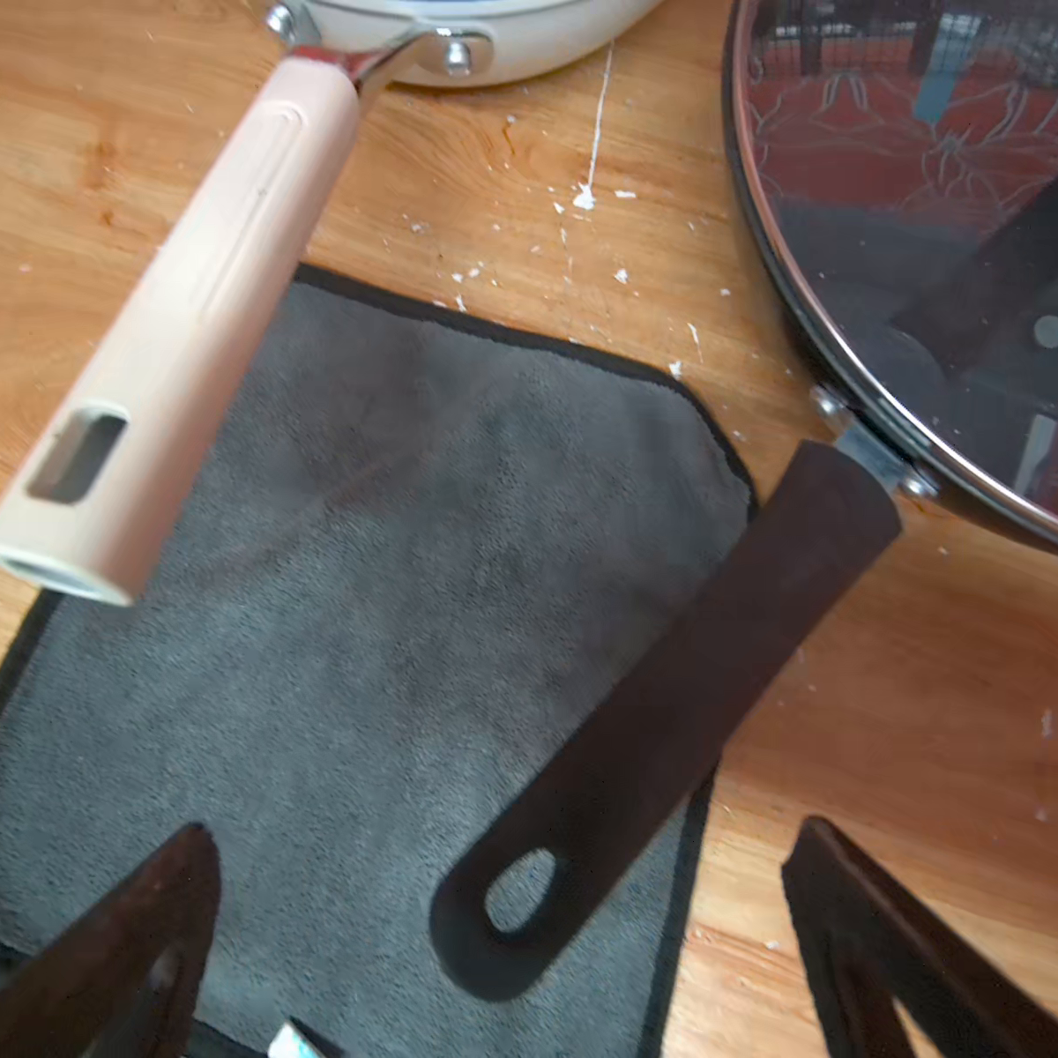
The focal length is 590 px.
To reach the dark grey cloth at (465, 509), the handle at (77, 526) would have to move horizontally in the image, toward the right.
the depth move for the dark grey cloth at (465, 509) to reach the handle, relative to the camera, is closer
